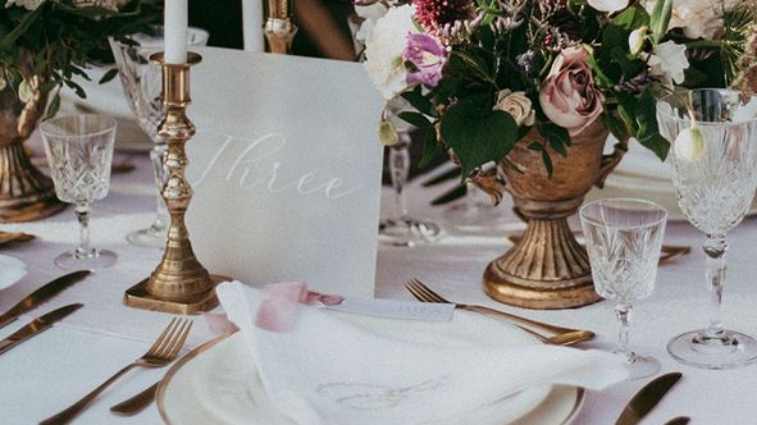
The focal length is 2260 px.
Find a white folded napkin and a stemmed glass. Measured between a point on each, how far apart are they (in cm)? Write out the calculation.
White folded napkin: pixel (395, 370), depth ≈ 149.7 cm
Stemmed glass: pixel (715, 199), depth ≈ 154.1 cm
Difference across the image ≈ 24.4 cm
Depth difference = 154.1 - 149.7 = 4.4 cm
Total distance = sqrt(difference across the image^2 + depth difference^2) = sqrt(24.4^2 + 4.4^2) = 24.8 cm
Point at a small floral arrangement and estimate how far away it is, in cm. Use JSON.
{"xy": [546, 9], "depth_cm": 158.2}
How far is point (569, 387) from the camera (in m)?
1.47
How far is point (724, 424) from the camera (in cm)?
146.0
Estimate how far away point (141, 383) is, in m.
1.52
